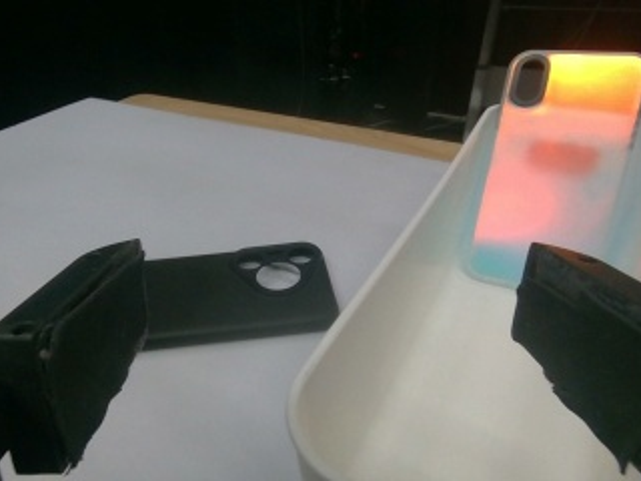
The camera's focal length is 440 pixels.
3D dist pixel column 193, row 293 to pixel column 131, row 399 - 73 millimeters
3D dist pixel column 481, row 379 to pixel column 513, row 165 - 133 millimeters
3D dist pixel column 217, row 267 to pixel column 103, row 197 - 175 millimeters
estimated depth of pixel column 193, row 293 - 269 millimeters
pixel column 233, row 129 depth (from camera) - 521 millimeters
